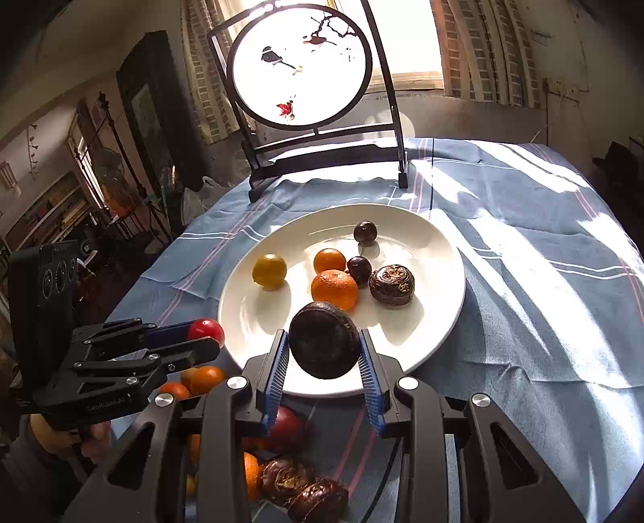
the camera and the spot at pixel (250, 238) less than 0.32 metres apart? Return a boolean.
false
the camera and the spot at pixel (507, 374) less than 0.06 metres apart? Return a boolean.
false
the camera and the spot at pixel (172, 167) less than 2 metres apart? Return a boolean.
true
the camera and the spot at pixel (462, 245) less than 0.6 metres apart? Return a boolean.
true
